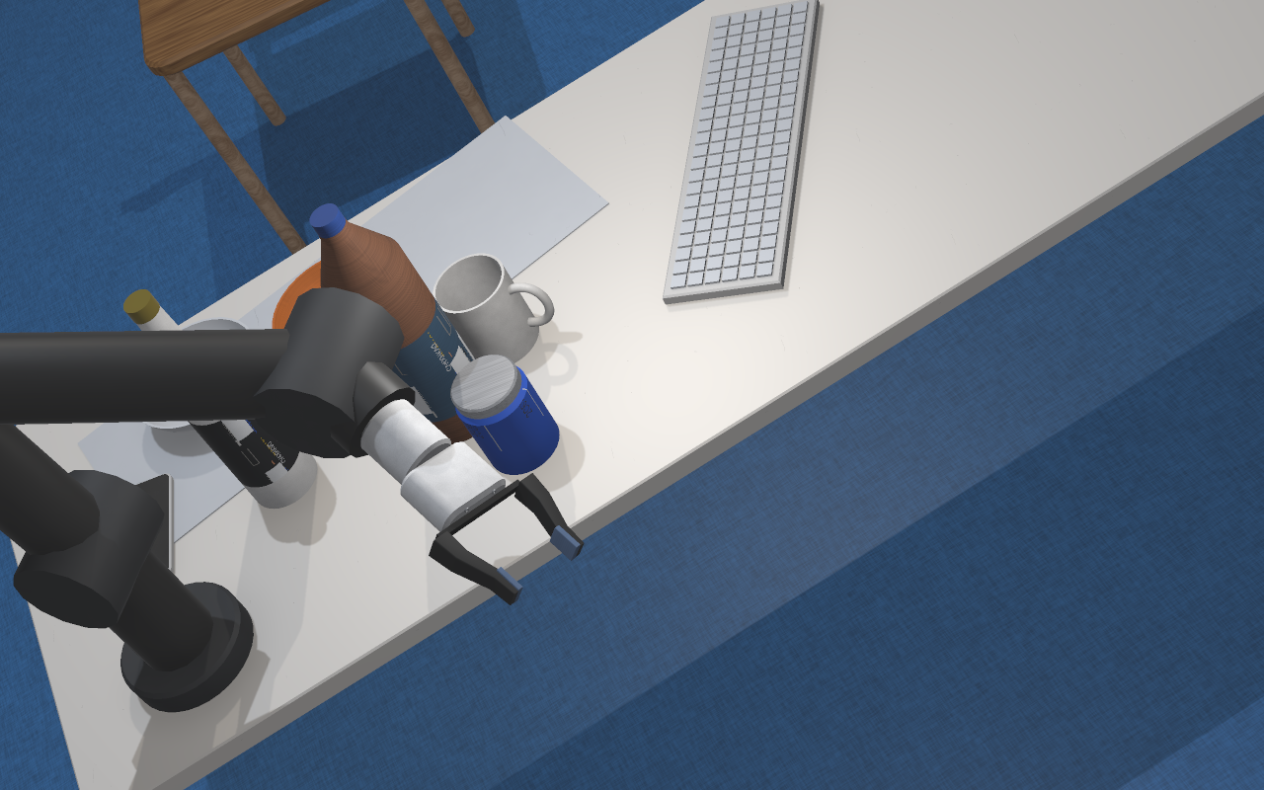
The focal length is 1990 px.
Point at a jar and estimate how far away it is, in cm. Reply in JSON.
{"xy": [505, 415], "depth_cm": 195.1}
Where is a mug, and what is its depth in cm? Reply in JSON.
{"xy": [490, 307], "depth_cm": 206.4}
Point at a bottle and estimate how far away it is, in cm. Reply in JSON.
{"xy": [407, 301], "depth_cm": 194.2}
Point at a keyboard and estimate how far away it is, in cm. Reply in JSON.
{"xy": [744, 154], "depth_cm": 217.1}
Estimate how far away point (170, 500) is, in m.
2.173
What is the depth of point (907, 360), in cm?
274.0
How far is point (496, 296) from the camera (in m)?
2.063
